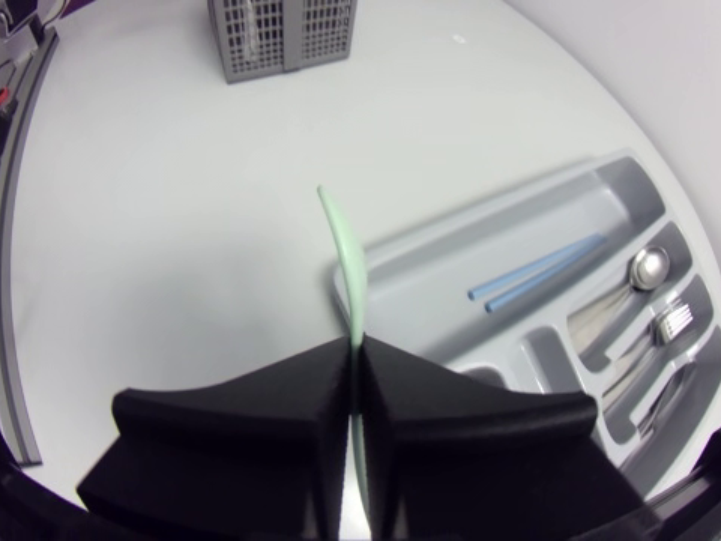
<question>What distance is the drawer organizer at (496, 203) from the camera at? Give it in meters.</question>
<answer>0.228 m</answer>
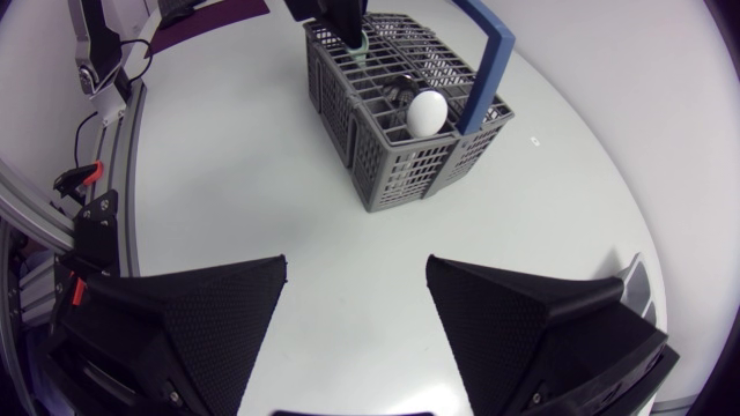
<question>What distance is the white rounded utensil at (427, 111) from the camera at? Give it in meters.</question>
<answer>0.170 m</answer>
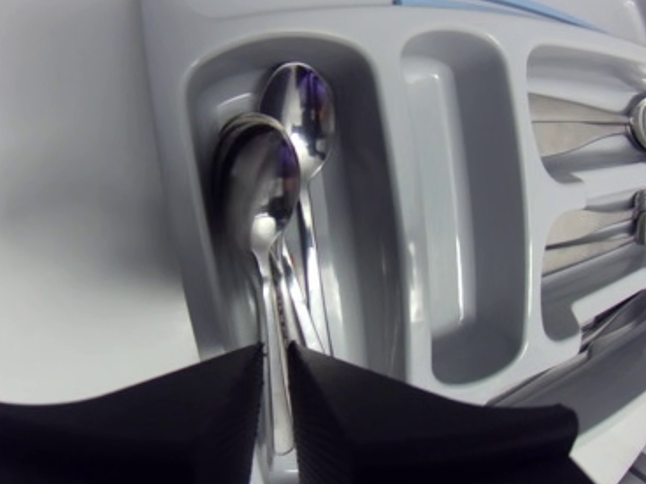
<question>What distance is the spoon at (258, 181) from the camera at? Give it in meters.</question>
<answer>0.107 m</answer>
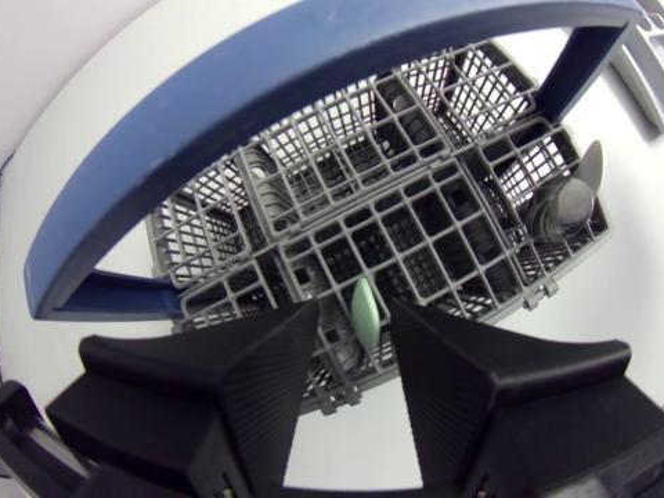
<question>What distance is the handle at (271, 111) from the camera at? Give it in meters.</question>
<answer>0.040 m</answer>
